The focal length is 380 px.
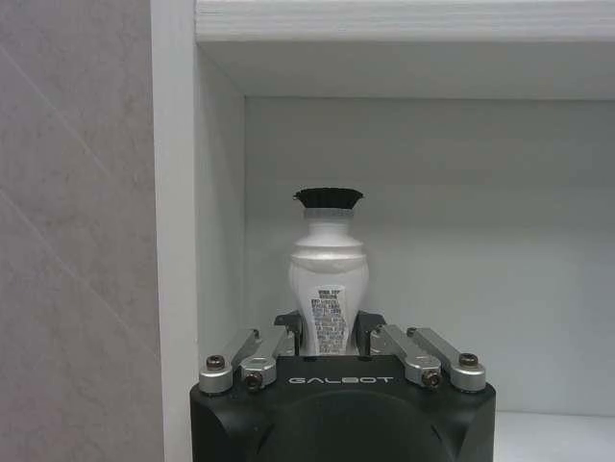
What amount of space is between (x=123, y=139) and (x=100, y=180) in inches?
1.26

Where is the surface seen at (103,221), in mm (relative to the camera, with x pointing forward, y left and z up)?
(253, 140, 9)

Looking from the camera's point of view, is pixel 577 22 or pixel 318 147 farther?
pixel 318 147

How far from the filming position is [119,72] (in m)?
0.245

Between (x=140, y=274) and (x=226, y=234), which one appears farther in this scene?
(x=140, y=274)

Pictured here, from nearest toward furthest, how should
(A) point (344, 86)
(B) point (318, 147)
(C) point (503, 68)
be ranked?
(C) point (503, 68)
(A) point (344, 86)
(B) point (318, 147)

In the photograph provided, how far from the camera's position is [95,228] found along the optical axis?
0.254 m

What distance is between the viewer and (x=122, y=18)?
0.241 metres

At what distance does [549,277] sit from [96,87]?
319mm

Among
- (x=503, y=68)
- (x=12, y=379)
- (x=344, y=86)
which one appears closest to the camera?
(x=503, y=68)

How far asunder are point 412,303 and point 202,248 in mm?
140

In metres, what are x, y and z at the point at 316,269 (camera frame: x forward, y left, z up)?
(0.186, -0.003, -0.017)

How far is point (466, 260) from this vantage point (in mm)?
240

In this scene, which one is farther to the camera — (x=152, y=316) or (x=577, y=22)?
(x=152, y=316)

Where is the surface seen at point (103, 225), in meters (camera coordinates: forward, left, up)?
(0.253, 0.140, 0.006)

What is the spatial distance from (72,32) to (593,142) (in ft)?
1.106

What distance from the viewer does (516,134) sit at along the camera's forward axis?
0.228m

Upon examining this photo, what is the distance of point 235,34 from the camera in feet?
0.496

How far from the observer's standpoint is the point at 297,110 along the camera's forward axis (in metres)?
0.233

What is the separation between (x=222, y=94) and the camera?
0.191 m

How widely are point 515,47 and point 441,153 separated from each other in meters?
0.082

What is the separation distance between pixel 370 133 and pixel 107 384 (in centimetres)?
24.9

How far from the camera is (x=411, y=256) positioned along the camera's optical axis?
0.241 metres
